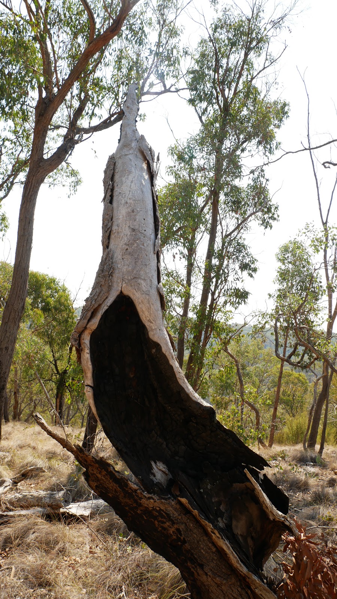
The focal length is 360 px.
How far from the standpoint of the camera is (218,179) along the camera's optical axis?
6758mm

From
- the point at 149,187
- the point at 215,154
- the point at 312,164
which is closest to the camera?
the point at 149,187

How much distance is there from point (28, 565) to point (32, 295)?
469 inches

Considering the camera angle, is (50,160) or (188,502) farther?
(50,160)

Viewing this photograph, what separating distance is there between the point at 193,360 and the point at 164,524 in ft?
14.0

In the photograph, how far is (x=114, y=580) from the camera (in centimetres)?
226

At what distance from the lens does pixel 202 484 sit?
1533 millimetres

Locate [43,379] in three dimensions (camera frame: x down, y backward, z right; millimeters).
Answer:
(2886, -13016, -4487)

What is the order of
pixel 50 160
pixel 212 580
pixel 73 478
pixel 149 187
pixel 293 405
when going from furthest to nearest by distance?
pixel 293 405 → pixel 50 160 → pixel 73 478 → pixel 149 187 → pixel 212 580

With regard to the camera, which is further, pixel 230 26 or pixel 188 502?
pixel 230 26

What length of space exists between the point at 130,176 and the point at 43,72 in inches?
214

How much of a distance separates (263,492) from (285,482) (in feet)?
16.1

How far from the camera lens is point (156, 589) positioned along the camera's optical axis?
87.2 inches

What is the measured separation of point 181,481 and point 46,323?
495 inches

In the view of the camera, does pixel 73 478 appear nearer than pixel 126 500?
No

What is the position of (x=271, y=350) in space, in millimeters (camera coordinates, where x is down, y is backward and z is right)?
(2843, -20297, 5780)

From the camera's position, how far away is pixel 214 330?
18.6 ft

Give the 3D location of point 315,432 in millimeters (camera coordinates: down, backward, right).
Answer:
(3428, -9328, 3775)

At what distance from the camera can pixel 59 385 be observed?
1120 centimetres

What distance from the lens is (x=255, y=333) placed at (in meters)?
7.38

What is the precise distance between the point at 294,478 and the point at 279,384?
5347 mm

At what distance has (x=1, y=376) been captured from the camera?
484cm

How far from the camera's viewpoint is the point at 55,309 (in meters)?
13.2
